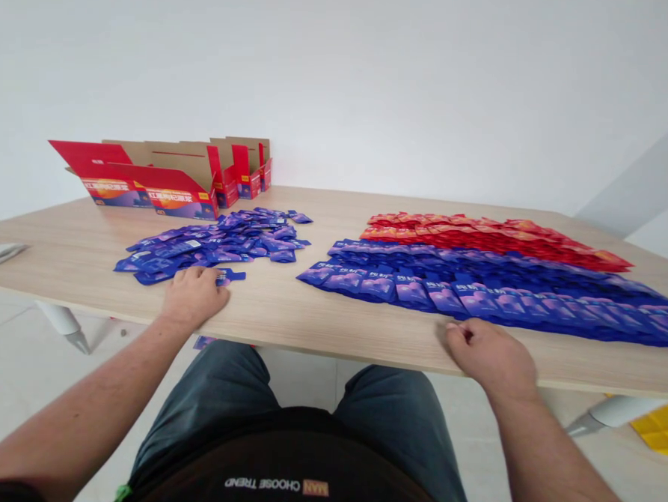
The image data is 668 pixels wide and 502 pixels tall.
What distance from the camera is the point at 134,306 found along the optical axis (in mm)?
386

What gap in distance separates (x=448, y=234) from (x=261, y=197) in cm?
85.8

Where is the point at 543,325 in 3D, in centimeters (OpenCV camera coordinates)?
(35.9, 17.2, 46.4)

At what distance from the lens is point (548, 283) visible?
58.7 centimetres

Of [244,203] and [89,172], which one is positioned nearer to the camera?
[89,172]

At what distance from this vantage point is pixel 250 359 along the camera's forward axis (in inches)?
21.04

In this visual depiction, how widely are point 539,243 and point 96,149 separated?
1.29m

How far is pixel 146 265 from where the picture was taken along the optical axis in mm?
440

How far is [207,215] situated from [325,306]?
21.96 inches

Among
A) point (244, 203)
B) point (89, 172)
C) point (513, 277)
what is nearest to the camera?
point (513, 277)

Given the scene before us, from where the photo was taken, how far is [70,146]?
588 millimetres

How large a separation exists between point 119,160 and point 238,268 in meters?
0.62

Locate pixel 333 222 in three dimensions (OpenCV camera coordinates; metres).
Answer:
(-0.006, -0.131, 0.828)

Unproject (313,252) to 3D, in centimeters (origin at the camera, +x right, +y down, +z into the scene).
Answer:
(-5.8, 0.6, 62.3)

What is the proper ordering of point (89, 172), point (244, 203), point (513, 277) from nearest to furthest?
point (513, 277), point (89, 172), point (244, 203)

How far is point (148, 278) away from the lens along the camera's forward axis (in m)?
0.42

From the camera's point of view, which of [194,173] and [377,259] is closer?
[377,259]

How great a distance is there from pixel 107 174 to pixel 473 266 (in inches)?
43.39

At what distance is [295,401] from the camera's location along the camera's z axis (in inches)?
34.36

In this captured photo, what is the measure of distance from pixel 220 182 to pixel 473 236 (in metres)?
0.81

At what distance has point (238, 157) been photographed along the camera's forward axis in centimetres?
84.1

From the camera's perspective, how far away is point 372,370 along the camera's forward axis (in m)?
0.60

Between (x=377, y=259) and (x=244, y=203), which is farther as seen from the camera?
(x=244, y=203)
